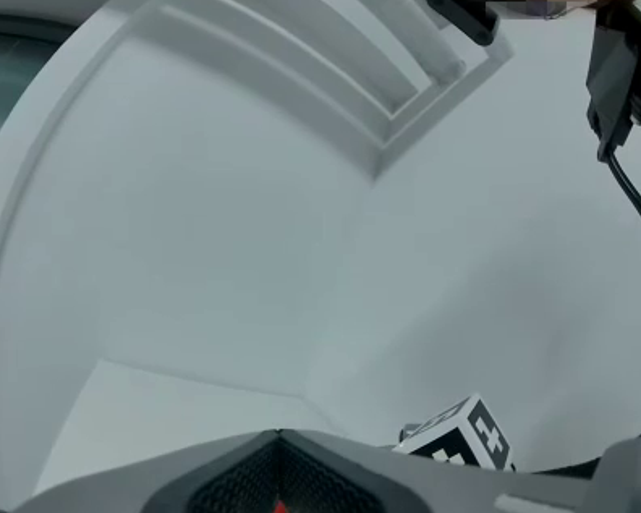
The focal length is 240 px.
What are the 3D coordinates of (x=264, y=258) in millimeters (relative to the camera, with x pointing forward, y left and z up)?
(659, 151, -2)

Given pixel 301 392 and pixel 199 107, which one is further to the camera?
pixel 301 392

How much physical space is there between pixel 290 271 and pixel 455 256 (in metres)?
0.437

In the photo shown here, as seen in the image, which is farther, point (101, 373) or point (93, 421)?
point (101, 373)

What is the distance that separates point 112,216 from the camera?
1.448ft

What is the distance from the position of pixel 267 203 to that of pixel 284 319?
33.4cm

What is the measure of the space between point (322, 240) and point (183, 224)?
1.345 ft

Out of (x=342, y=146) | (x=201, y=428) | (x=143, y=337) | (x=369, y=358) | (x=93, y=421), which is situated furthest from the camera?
(x=342, y=146)

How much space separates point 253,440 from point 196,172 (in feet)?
2.067

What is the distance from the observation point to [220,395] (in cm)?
48.0

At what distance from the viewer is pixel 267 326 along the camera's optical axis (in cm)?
65.1

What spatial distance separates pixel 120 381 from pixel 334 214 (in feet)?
2.433

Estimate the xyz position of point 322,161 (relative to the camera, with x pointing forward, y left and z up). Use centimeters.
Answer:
(79.6, -1.2, 30.8)

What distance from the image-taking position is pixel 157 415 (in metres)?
0.298

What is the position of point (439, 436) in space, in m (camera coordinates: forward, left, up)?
(0.135, -0.088, -0.119)

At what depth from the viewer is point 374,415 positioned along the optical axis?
51.8 centimetres

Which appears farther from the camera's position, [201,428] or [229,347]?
[229,347]

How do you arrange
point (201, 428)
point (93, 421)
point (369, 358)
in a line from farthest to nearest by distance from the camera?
point (369, 358)
point (201, 428)
point (93, 421)

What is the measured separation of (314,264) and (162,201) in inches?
17.93

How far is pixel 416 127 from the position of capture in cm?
90.4

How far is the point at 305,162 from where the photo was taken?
0.756 metres

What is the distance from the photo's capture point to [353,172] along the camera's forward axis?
875mm

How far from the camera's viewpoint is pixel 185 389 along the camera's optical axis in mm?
440
